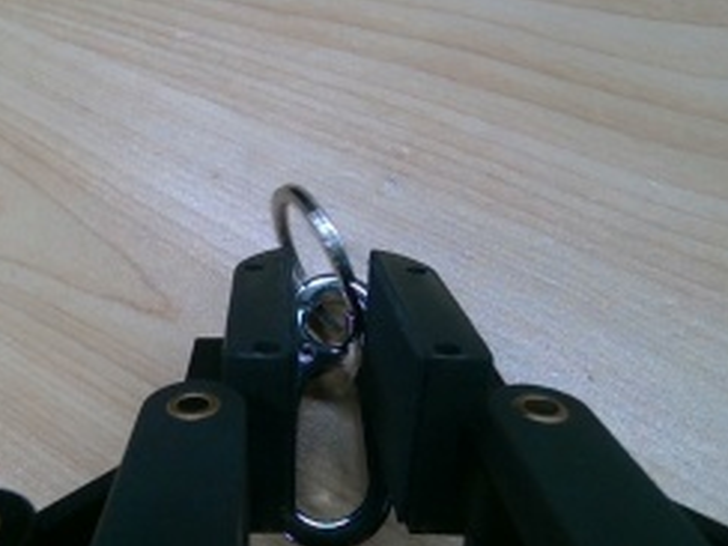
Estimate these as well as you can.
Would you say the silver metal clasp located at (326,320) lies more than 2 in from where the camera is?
yep
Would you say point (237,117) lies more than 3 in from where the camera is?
yep
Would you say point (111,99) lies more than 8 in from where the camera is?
nope
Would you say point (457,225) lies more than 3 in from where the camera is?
yep
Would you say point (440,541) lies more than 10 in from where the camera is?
nope
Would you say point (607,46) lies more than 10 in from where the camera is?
nope
